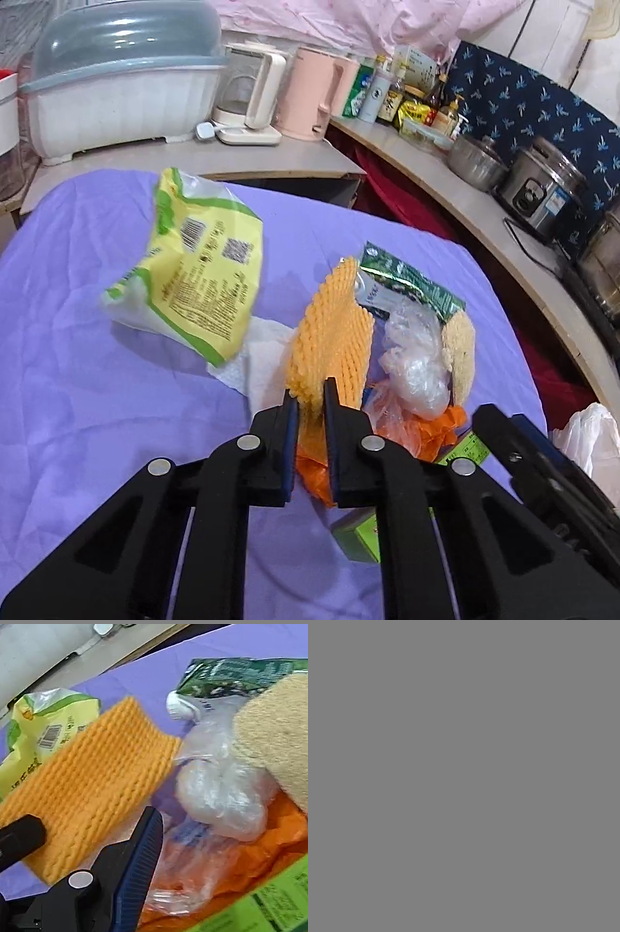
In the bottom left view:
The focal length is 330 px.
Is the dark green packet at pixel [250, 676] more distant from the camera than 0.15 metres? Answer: yes
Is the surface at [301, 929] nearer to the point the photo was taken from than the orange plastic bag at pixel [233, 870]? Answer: yes
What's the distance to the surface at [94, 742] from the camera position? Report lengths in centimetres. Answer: roughly 21 centimetres
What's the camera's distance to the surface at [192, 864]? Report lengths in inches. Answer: roughly 7 inches
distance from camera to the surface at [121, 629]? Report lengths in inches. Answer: roughly 26 inches
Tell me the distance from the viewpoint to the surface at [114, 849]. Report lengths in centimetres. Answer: roughly 10 centimetres
